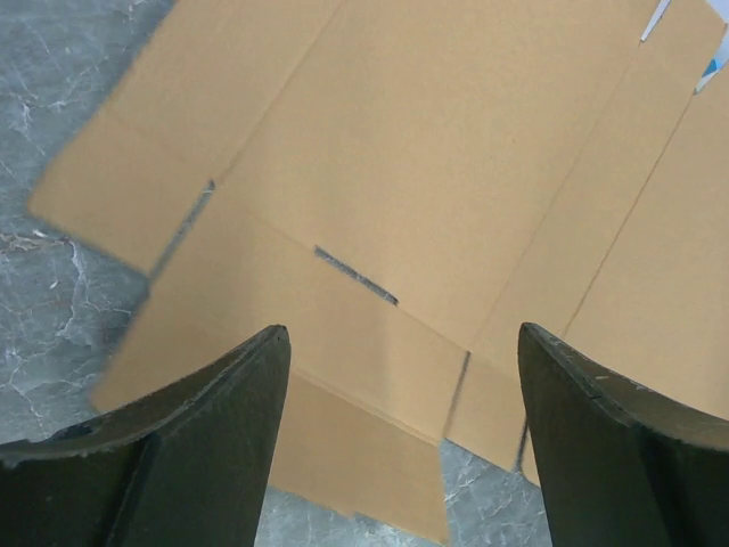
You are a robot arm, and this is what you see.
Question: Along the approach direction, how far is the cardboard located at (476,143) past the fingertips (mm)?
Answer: About 186 mm along the axis.

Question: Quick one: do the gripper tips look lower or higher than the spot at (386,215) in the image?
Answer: In the image, the gripper tips appear lower than the spot at (386,215).

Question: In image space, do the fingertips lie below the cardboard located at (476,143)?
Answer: Yes.

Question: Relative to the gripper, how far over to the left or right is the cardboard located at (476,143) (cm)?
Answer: 4.7 cm to the right, more or less.

